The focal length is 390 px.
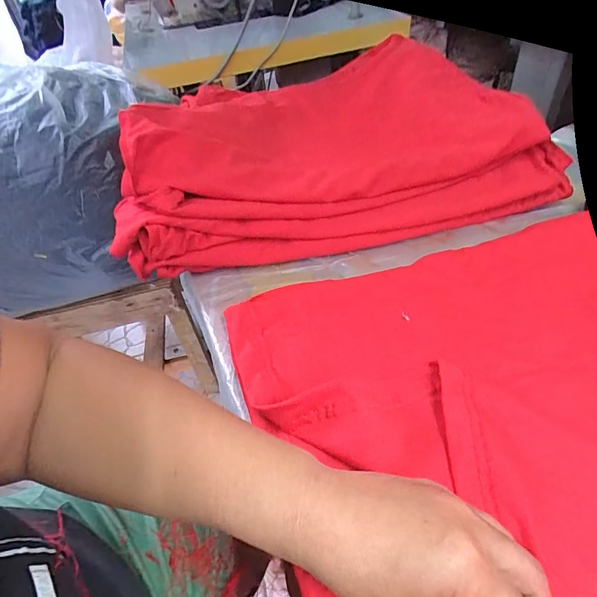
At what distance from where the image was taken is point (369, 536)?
181 mm

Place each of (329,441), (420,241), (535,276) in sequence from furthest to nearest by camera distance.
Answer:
(420,241), (535,276), (329,441)

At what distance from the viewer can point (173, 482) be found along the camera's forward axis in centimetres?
20.9

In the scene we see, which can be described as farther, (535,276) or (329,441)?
(535,276)

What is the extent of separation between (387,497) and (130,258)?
1.091 feet

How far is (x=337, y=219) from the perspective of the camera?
0.438 m

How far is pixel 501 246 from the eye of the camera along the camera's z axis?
0.414 metres

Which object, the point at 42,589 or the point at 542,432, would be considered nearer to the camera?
the point at 42,589

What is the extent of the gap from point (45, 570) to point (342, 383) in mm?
193

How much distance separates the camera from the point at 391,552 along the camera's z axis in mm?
175

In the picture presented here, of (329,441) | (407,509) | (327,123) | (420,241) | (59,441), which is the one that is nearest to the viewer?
(407,509)

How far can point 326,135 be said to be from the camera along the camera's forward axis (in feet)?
1.608

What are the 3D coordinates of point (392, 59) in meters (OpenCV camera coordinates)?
(0.144, -0.364, 0.598)

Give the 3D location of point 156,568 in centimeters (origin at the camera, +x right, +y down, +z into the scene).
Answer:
(-11.8, 22.4, 32.6)

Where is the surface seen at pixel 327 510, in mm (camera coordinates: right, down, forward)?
(14, 104, 192)

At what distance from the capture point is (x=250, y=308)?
367mm

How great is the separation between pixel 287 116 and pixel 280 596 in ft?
2.793

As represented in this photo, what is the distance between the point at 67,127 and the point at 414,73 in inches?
19.76

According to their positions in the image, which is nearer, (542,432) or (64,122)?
(542,432)

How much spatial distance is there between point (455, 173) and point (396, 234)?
9.9cm

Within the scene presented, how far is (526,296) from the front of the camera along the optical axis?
0.371 meters

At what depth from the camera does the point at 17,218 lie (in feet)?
1.837

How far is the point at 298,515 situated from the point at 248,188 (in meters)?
0.321
